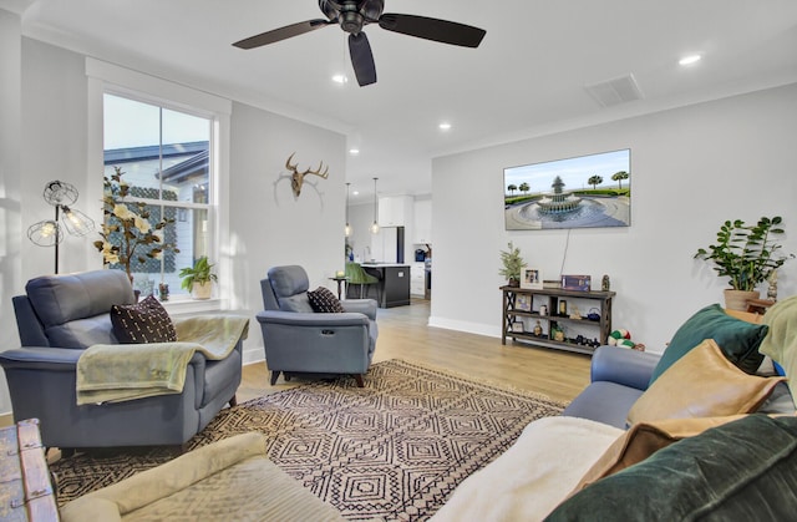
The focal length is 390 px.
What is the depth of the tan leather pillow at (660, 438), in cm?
60.7
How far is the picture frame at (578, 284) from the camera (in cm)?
419.1
